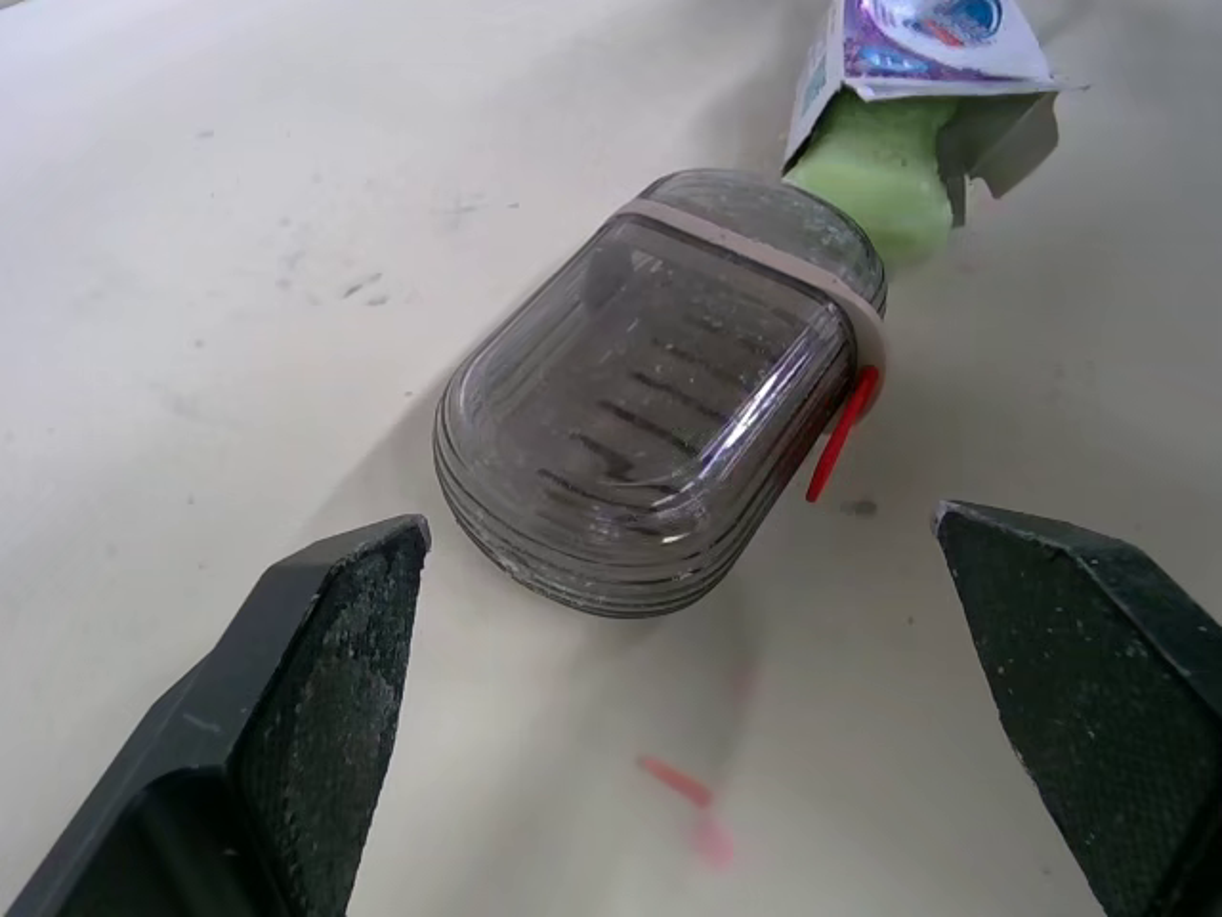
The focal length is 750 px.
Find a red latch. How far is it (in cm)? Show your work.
Pixel: (837, 436)
Edges: (809, 501), (876, 366)
Apparent span = sqrt((876 - 809)^2 + (501 - 366)^2) = 151 px
Physical span: about 3.2 cm
Distance = focal length * physical span / apparent span = 750 * 3.2 / 151 = 15.9 cm
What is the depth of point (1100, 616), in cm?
7.0
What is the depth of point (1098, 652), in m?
0.071
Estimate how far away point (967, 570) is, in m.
0.091
